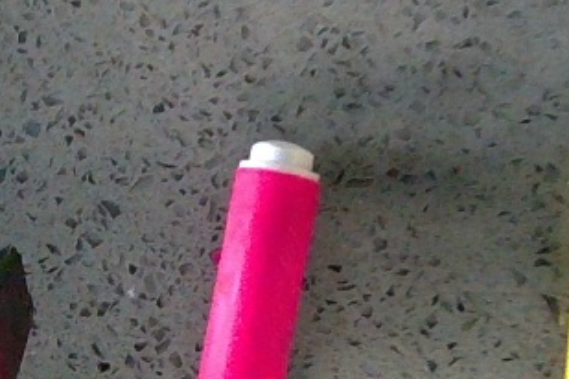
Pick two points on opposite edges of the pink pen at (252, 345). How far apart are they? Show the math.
Real size ≈ 1.4 cm
Edges: (205, 337), (290, 353)
Size in the image = √((290 − 205)² + (353 − 337)²) = 86 px
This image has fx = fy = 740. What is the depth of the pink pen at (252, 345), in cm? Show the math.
Depth = focal length × real size / size in the image = 740 × 1.4 / 86 = 12.0 cm
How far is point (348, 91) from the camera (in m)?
0.138
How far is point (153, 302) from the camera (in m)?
0.137
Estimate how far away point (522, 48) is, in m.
0.134
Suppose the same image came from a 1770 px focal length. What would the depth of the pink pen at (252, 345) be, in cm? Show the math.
Depth = focal length × real size / size in the image = 1770 × 1.4 / 86 = 28.8 cm
